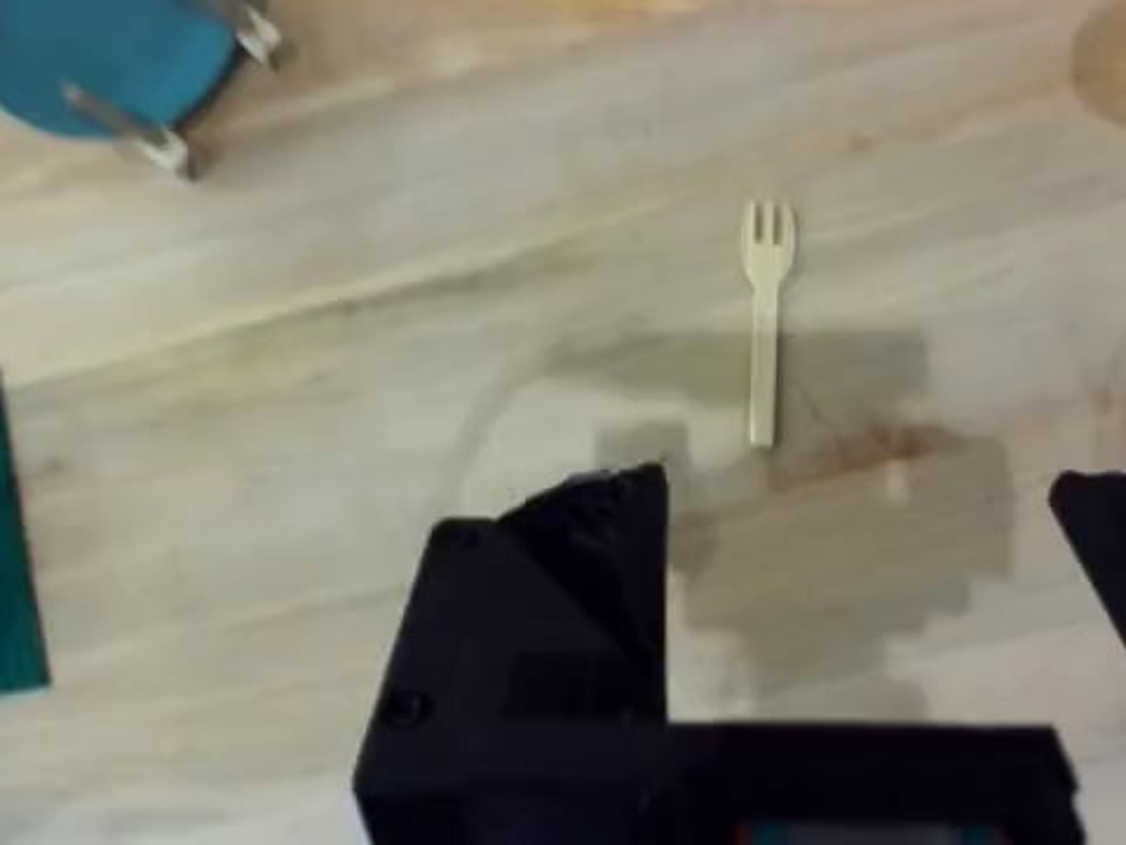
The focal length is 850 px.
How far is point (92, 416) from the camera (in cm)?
41.6
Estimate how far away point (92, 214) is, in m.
0.42
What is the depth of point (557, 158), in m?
0.41
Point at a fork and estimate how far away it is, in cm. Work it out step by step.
Location: (765, 214)
Opposite edges: (769, 203), (769, 447)
Span in pixels = 447 − 203 = 244 px
True span ≈ 11.4 cm
Depth = focal length × true span / span in pixels = 850 × 11.4 / 244 = 39.7 cm
